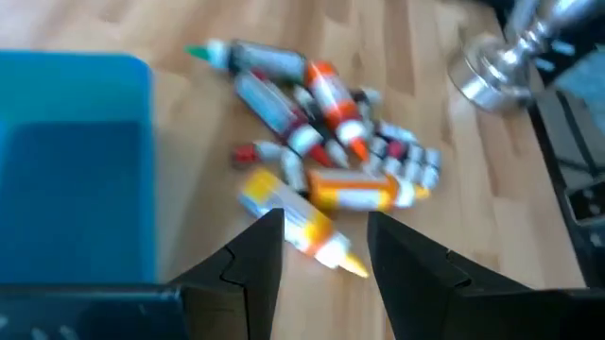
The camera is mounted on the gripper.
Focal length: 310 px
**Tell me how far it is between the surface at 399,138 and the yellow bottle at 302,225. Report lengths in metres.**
About 0.161 meters apart.

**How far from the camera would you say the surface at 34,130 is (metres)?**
Approximately 0.252 meters.

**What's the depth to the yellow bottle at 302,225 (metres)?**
About 0.237 meters from the camera.

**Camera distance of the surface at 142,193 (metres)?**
Somewhere near 0.249 meters.

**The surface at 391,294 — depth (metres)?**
It's about 0.086 meters away.

